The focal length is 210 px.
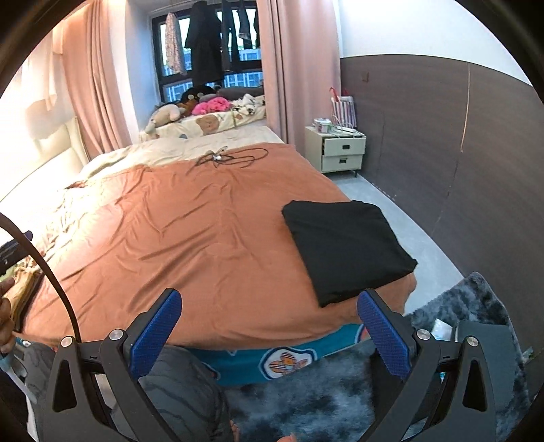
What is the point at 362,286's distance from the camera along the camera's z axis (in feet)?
1.125

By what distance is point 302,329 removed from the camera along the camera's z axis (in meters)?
0.325

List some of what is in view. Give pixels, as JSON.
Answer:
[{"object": "nightstand", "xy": [335, 153]}, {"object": "grey shaggy rug", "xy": [469, 306]}, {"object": "orange sheet", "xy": [190, 238]}, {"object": "black garment", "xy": [343, 247]}]

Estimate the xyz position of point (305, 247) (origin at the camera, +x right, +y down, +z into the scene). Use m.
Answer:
(0.066, 0.031, 0.414)

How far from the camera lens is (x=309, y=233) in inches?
17.32

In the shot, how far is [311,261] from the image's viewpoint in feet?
1.276

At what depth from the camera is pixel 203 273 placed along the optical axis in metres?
0.408

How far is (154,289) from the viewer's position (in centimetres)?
38.4

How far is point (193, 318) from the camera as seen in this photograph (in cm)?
33.5

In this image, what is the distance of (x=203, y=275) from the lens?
40.5 cm

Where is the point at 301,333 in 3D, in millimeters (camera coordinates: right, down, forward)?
(50, 165, 325)
